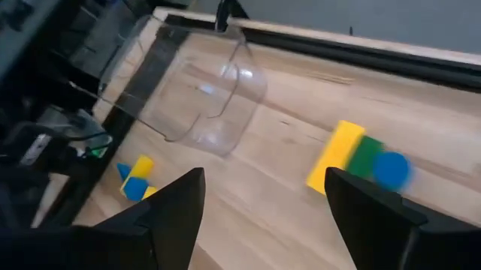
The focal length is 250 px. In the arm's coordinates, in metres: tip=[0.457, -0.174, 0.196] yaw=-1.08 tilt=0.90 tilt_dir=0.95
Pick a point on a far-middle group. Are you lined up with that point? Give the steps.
Far-middle group: pixel (361, 157)
Spot straight below the gripper: (345, 218)
Error right in the picture ≈ 0.028 m
Error up in the picture ≈ 0.063 m
Picture right, in the arm's axes = (cos(yaw), sin(yaw)) = (cos(-1.08), sin(-1.08)) = (0.471, -0.882)
Picture up, in the arm's axes = (-sin(yaw), cos(yaw)) = (0.882, 0.471)
Move = error right · picture right + error up · picture up = 0.028 · (0.471, -0.882) + 0.063 · (0.882, 0.471) = (0.069, 0.005) m
Goal = tip + move = (0.457, -0.174) + (0.069, 0.005) = (0.526, -0.169) m
Distance to move = √(0.069² + 0.005²) = 0.069 m
Lined up (within 0.02 m)? 0.069 ≥ 0.02, so no
